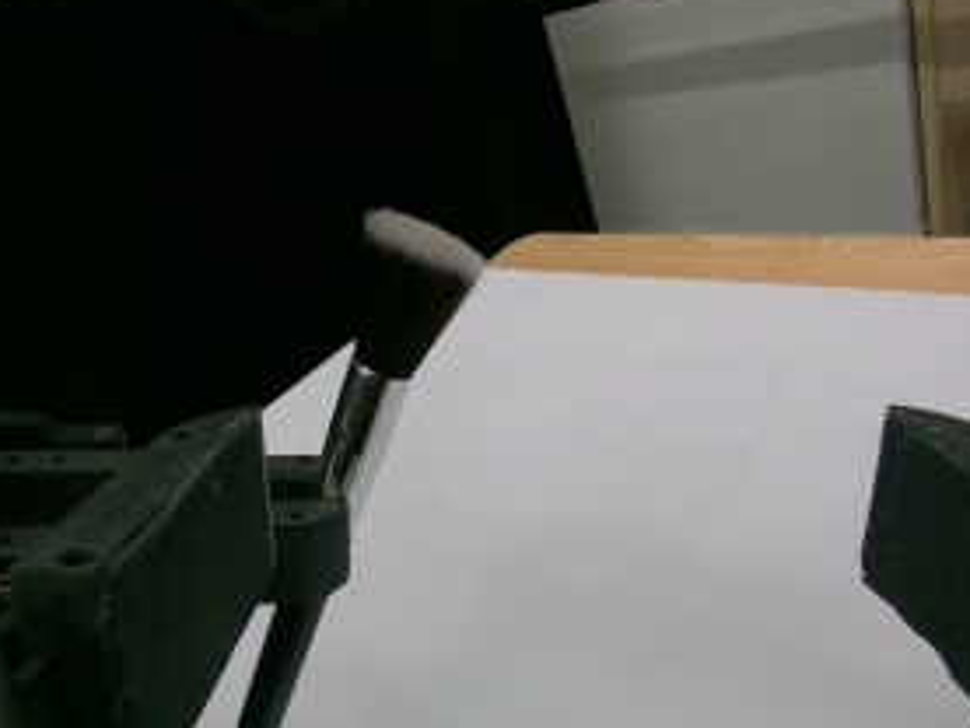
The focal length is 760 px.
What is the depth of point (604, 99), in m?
1.675
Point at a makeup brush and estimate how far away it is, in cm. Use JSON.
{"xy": [421, 267], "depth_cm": 15.4}
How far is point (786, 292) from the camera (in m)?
0.458
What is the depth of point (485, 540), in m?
0.373
